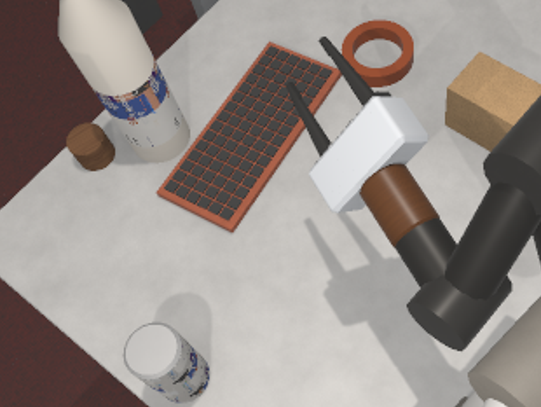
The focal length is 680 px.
Please tell me the depth of the can at (166, 362) as seen from the camera. -> 30 inches
Please report the distance between the lens and the cylinder at (91, 147). -> 40 inches
What depth would a depth sensor at the camera report for the bottle at (119, 65)? -> 34 inches
